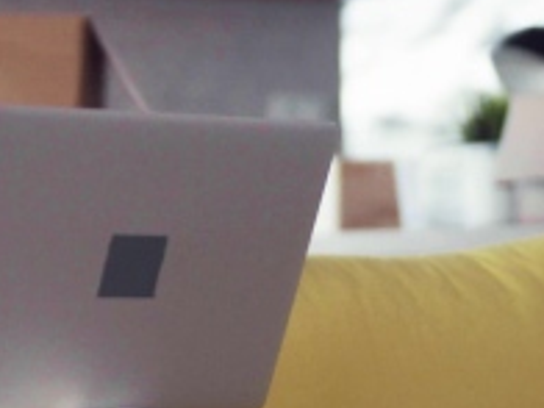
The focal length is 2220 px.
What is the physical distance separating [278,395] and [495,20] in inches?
130

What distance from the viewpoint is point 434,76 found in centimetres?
526

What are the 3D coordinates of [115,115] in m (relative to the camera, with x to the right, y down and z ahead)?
(-0.11, -0.06, 1.55)

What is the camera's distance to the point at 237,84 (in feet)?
15.9

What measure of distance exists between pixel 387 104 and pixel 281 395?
3067 mm

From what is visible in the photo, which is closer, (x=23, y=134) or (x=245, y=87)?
(x=23, y=134)

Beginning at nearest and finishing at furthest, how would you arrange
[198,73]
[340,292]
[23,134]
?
[23,134]
[340,292]
[198,73]

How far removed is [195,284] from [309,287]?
1.93 ft

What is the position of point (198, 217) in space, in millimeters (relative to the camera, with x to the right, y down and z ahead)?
(-53, 10, 1619)

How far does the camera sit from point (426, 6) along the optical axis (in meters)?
5.26

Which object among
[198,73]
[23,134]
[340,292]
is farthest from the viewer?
[198,73]

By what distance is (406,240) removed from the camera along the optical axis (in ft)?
11.5

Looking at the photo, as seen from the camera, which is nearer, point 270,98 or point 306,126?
point 306,126

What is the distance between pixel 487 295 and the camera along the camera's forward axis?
2301 millimetres

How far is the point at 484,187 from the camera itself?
3.74 metres

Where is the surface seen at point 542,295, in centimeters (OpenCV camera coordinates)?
(28, 9, 232)

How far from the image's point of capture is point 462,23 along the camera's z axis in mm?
5302

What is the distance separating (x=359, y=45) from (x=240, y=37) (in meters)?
0.40

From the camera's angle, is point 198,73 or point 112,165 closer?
point 112,165

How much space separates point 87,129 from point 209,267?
17 cm

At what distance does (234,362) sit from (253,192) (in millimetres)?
150

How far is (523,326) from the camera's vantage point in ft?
7.50

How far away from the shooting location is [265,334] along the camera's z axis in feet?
5.66
